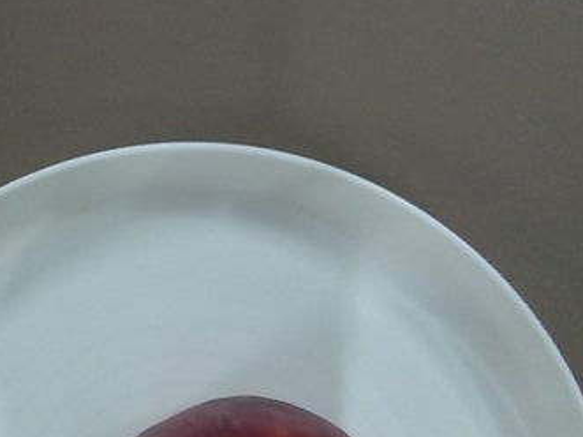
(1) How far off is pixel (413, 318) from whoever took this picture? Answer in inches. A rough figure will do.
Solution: 8
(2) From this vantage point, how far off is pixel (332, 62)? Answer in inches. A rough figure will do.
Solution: 8
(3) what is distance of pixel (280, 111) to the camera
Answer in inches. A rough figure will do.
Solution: 8
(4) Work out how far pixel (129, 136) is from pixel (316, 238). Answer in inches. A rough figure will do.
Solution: 2
